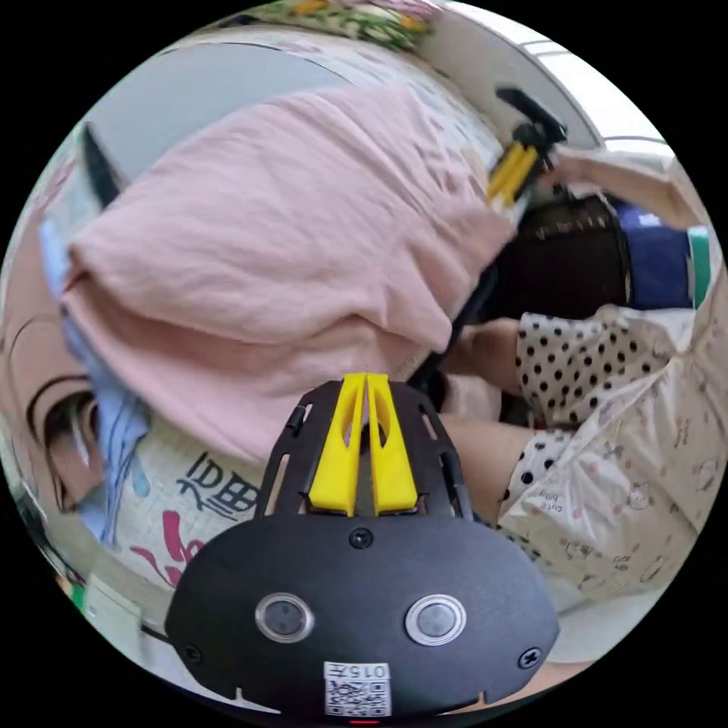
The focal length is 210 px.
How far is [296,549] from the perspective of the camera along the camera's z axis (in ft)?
0.14

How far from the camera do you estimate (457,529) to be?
45mm

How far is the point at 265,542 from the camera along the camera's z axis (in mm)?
42

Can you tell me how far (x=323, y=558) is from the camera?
0.04 m

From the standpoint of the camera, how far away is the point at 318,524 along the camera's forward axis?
0.05 meters

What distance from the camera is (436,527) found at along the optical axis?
0.05 meters

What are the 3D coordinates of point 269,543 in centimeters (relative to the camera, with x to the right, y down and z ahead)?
(-2.6, 4.5, 4.2)

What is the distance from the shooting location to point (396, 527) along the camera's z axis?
0.05 m

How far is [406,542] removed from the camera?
0.143 feet

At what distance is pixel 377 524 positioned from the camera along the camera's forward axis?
48 mm
